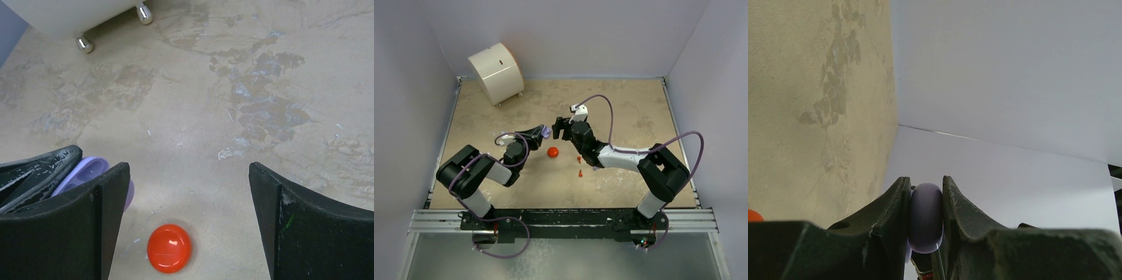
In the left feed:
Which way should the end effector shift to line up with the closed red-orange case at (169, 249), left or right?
left

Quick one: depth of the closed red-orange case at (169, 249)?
24 cm

